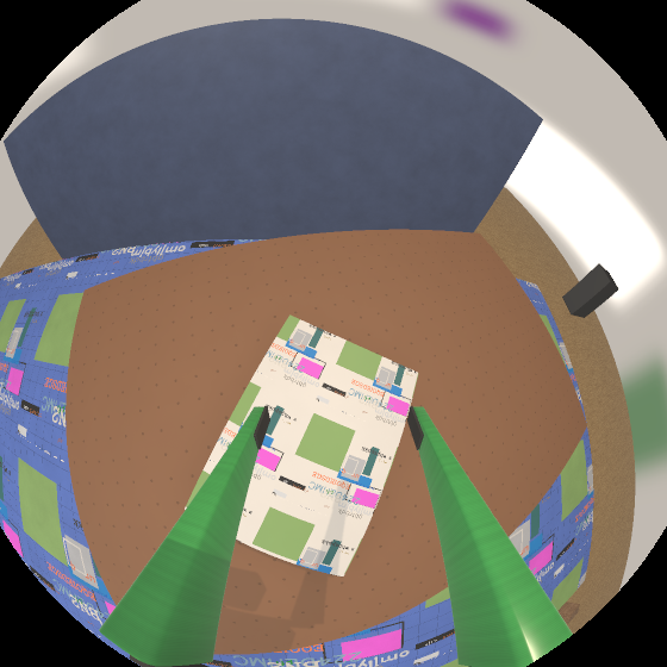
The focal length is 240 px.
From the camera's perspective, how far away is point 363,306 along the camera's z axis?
25.1cm

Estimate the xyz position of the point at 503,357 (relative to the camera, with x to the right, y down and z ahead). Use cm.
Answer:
(22.0, 3.2, 25.5)

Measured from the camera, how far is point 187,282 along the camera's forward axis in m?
0.228

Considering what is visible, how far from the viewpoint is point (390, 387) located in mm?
189

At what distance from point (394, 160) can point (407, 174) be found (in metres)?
0.049

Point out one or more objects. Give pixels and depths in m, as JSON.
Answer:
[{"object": "book", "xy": [318, 446], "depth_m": 0.158}]

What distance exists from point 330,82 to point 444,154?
286mm

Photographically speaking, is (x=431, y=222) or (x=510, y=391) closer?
(x=510, y=391)

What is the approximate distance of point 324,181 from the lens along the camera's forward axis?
45.9cm

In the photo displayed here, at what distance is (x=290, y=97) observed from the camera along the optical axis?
0.915 ft

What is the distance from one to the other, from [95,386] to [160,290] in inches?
5.10

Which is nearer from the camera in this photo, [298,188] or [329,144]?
[329,144]

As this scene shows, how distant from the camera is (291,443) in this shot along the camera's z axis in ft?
0.511

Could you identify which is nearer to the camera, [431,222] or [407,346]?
[407,346]

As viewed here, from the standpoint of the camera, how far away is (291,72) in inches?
9.14

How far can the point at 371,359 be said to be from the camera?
0.199 metres

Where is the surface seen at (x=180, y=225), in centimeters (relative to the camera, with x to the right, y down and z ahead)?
(-40.8, -28.7, 50.3)

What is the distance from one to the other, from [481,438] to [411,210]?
1.772 ft
